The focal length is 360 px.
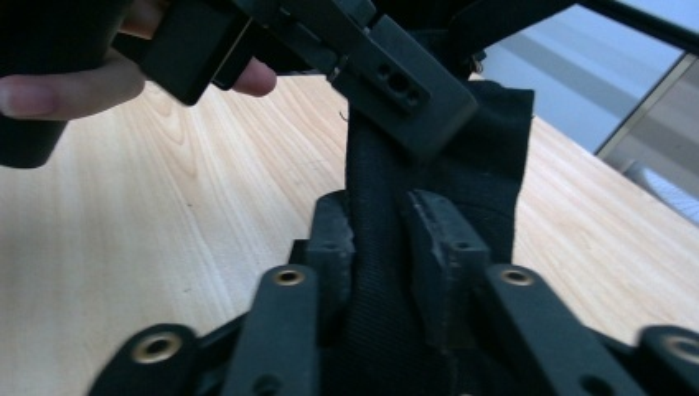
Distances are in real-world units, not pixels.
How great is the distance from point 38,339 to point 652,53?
4.784ft

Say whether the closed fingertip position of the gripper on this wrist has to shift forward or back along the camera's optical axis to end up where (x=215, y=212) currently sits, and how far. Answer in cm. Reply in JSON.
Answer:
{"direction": "forward", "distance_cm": 12.2}

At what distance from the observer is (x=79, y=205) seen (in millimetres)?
212

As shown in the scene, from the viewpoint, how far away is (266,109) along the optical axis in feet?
1.101

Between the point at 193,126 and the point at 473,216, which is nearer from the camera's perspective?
the point at 473,216

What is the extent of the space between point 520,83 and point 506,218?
4.781 ft

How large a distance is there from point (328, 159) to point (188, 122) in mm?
119

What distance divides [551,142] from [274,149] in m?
0.353

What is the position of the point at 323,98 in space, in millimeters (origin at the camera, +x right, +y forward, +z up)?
(-25, 380, 107)

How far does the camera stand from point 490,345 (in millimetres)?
65

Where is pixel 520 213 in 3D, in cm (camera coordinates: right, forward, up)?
(15.5, 32.1, -1.3)

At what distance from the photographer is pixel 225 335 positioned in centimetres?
6.4

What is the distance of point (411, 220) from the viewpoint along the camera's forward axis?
10.0cm

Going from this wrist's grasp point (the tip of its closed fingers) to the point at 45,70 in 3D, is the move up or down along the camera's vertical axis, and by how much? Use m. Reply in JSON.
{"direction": "up", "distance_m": 0.052}

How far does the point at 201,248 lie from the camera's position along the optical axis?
212 mm

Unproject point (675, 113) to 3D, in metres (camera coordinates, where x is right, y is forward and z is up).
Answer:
(0.991, 1.076, 0.260)

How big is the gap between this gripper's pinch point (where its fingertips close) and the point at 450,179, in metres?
0.033

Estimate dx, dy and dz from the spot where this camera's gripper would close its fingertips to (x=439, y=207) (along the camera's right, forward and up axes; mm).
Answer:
(16, -15, 6)

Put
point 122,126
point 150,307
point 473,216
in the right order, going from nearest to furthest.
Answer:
point 473,216
point 150,307
point 122,126

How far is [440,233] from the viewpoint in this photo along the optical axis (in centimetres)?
8.4

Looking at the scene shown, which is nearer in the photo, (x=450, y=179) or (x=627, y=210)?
(x=450, y=179)

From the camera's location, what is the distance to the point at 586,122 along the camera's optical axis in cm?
124.3

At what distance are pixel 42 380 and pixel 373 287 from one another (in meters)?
0.157

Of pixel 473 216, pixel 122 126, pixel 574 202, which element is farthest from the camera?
pixel 574 202

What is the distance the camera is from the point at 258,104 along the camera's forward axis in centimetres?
33.8

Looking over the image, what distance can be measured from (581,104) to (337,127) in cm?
124.0

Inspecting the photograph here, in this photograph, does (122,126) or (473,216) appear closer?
(473,216)
